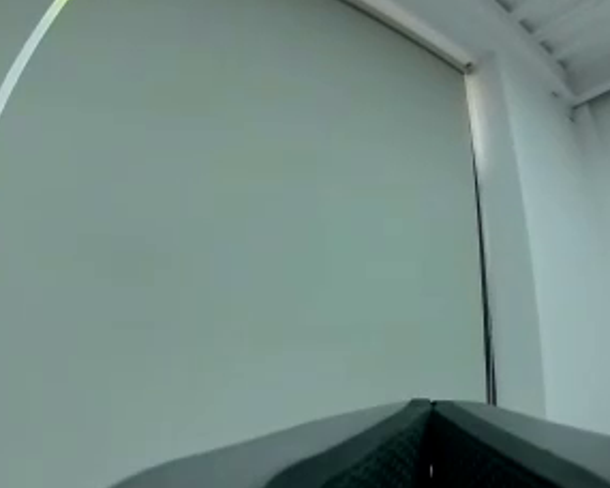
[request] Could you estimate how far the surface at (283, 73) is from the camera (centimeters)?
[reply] roughly 105.8 cm
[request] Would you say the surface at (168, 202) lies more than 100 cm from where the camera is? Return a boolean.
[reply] false
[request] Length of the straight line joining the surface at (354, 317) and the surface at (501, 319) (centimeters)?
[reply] roughly 71.3 cm
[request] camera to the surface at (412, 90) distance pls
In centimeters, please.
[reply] roughly 130.3 cm
